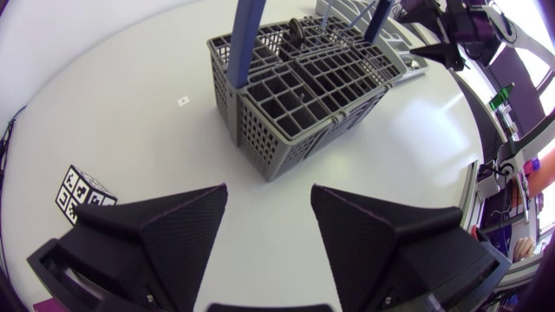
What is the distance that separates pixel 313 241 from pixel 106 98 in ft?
1.374

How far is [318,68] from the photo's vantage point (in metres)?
0.183

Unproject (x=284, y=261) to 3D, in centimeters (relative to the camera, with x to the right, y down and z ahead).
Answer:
(1.9, 14.4, 20.5)

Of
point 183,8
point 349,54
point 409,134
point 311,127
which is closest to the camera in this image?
point 311,127

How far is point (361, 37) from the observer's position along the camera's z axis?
0.787ft

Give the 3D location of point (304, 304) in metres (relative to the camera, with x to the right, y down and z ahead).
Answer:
(0.044, 0.203, 0.179)

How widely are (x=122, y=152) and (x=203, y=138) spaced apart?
0.429 ft

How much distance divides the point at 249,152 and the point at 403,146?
290 mm

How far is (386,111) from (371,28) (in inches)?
7.40

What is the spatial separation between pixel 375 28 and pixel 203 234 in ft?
0.977

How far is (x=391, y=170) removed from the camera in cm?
28.4

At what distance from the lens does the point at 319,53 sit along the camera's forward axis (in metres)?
0.197

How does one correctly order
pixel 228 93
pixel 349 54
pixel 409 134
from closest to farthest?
pixel 228 93, pixel 349 54, pixel 409 134

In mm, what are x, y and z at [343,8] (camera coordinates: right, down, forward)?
(230, -412, 474)

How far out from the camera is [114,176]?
0.215m

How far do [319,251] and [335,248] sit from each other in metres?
0.173

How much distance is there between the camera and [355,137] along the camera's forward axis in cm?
30.2

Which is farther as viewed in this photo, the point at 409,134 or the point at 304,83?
the point at 409,134

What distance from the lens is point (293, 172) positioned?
10.23 inches

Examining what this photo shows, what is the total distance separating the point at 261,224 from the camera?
0.732ft

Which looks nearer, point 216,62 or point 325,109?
point 325,109

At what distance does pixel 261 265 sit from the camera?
19.9 centimetres

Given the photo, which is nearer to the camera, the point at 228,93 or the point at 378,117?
the point at 228,93
